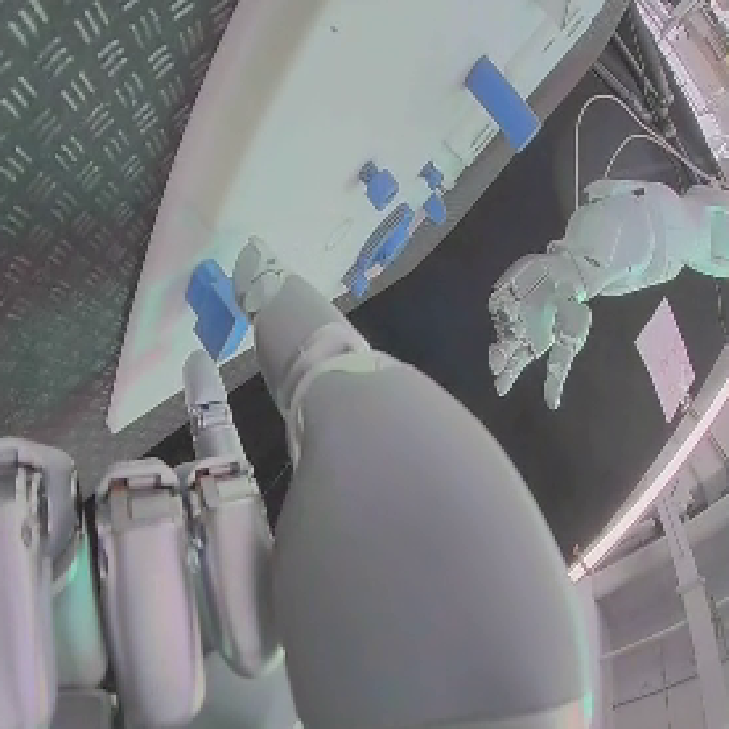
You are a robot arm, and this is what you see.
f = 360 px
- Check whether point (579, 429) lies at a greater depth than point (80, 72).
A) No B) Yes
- B
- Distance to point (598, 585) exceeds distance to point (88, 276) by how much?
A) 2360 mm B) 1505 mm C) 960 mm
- A
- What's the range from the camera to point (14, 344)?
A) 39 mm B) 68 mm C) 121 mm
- B
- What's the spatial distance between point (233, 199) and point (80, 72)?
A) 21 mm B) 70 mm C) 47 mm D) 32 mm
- C
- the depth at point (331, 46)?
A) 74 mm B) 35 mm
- A
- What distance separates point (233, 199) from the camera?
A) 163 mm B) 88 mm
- B
